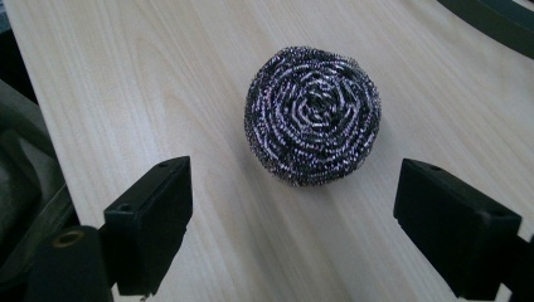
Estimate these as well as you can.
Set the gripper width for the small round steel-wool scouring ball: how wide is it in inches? 2.2 inches
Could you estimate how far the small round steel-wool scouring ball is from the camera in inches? 4.4 inches
